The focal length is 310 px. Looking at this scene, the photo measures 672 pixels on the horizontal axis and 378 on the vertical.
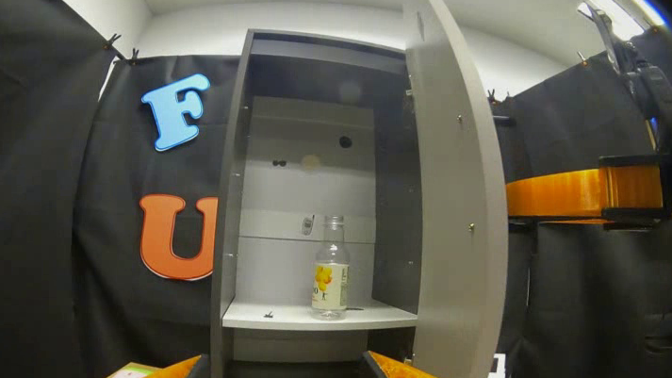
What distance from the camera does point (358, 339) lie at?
2.225 ft

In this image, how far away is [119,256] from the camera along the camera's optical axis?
0.748m

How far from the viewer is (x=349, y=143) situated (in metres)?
0.822

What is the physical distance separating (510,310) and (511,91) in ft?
4.183

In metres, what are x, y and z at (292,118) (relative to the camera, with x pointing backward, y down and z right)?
(-0.800, -0.221, -0.113)

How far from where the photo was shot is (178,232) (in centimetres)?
82.3

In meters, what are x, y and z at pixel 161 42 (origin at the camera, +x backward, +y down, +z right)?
(-1.449, -1.089, -1.022)

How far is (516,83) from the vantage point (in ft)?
4.803

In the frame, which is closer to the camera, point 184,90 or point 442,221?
point 442,221

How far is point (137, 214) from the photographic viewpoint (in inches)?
31.90

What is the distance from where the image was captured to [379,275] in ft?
2.266

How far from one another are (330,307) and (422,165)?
317 mm

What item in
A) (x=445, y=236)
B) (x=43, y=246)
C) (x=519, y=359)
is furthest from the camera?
(x=519, y=359)

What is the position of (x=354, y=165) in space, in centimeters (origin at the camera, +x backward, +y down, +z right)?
(-80.6, -7.2, 5.1)

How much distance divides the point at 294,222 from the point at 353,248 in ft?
0.541

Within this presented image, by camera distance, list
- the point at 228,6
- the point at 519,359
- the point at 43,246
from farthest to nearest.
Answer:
1. the point at 228,6
2. the point at 519,359
3. the point at 43,246

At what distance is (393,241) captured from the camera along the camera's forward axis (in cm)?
63.2

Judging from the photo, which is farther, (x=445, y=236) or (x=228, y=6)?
(x=228, y=6)

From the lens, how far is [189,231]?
0.832 metres

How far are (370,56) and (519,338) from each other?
4.316 feet

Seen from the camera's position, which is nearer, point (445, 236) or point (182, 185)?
point (445, 236)

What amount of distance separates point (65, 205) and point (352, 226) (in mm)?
896

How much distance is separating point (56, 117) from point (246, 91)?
69.4 cm
